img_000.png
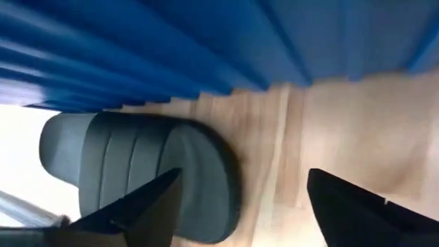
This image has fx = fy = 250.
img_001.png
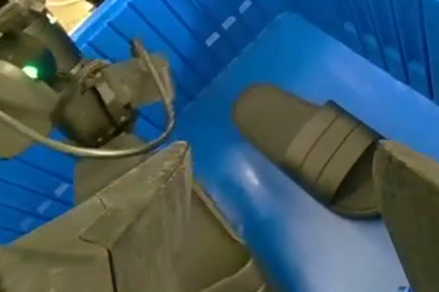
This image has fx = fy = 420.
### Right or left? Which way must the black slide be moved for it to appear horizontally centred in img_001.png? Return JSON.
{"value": "left"}

